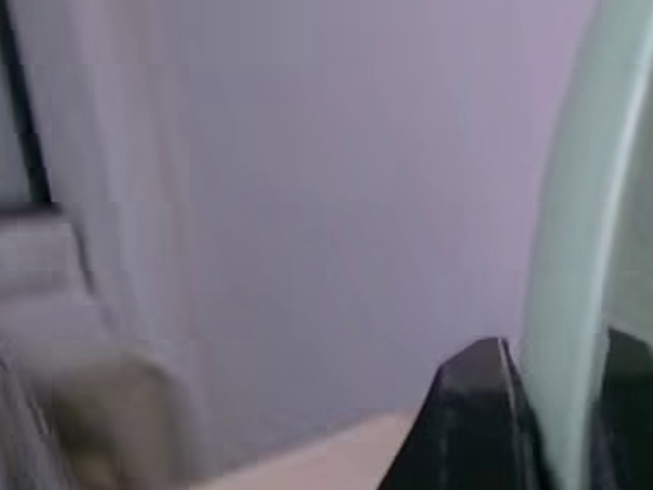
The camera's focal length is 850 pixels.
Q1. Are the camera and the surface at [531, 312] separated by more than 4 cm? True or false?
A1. true

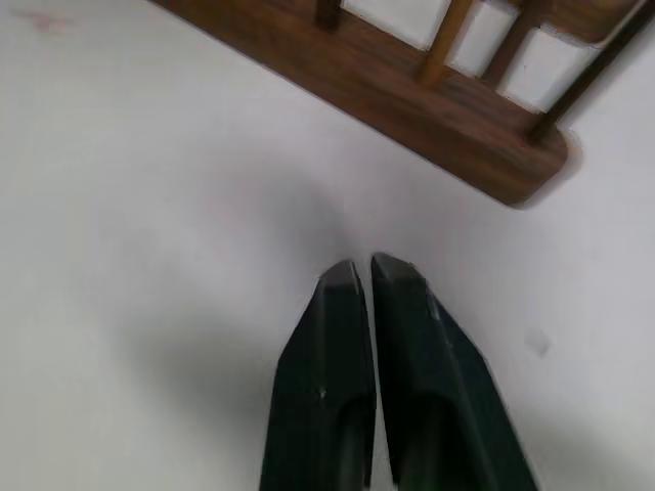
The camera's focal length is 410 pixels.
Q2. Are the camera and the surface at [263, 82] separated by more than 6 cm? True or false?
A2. true

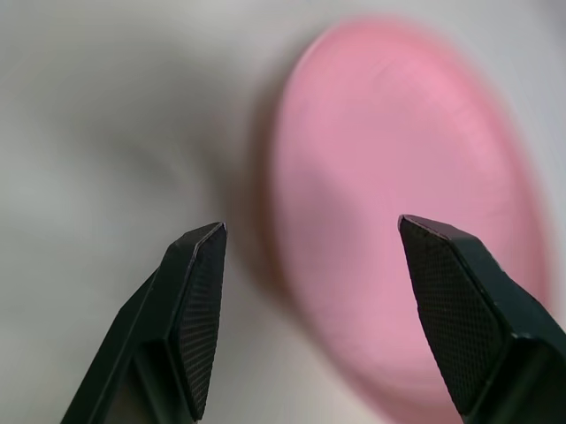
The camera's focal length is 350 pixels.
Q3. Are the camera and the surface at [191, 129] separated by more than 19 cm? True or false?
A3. false

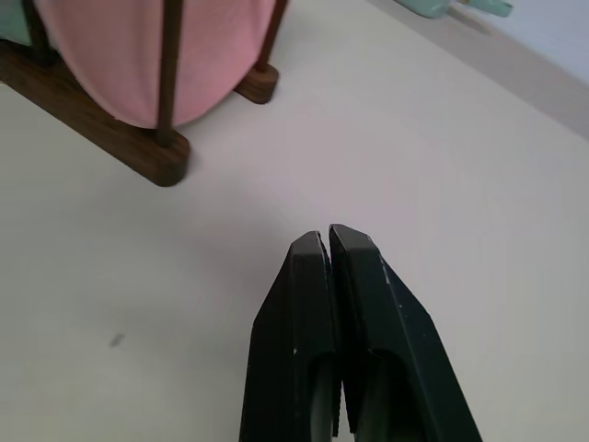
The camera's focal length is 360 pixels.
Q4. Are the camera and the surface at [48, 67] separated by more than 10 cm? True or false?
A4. true

